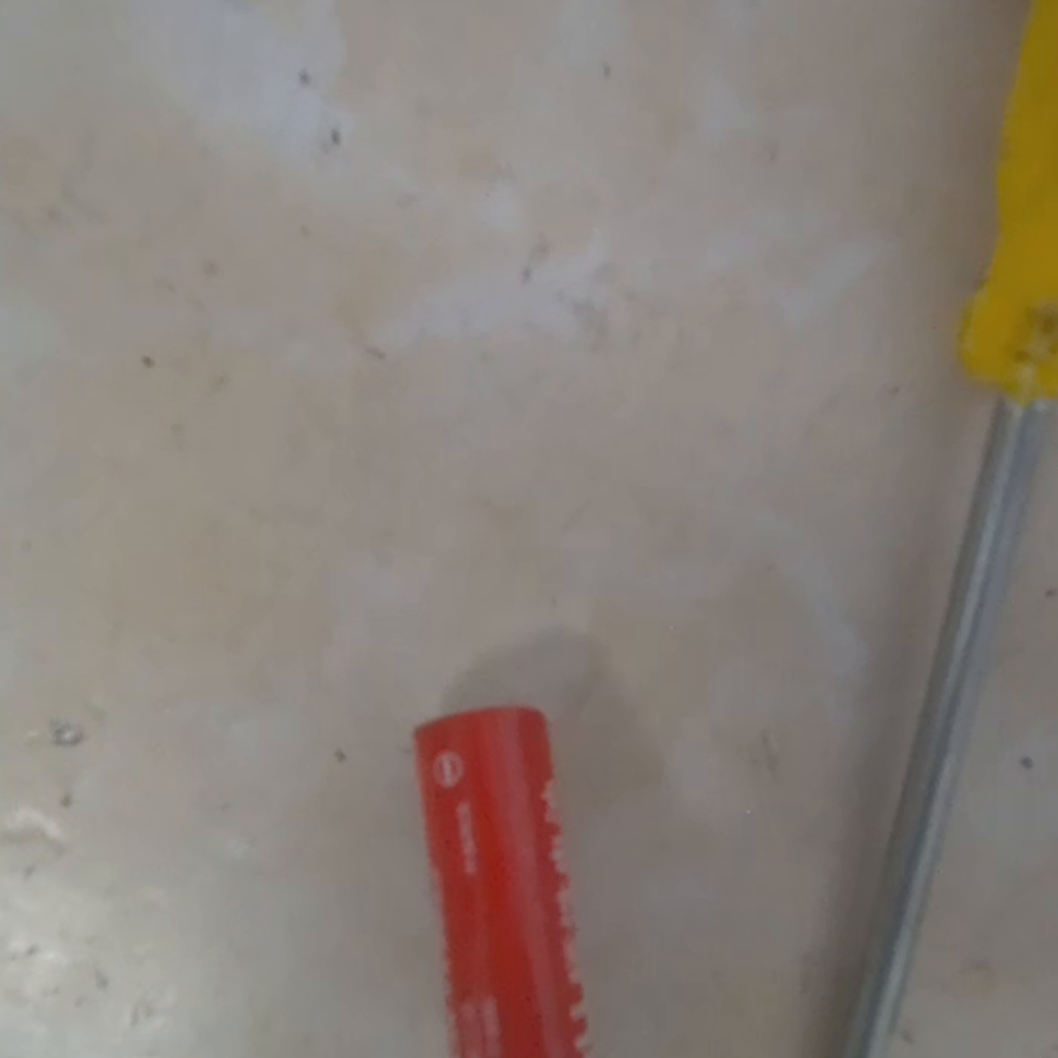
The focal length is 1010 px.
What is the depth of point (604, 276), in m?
0.10
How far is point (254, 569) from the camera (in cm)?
10.2
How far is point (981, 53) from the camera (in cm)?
10.3
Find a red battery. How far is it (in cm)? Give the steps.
Position in the image: (488, 752)
Opposite edges: (449, 1007), (581, 990)
Span in pixels = √((581 − 449)² + (1007 − 990)²) = 133 px
Real span ≈ 1.2 cm
Distance from the camera = focal length × real span ÷ span in pixels = 1010 × 1.2 ÷ 133 = 9.1 cm
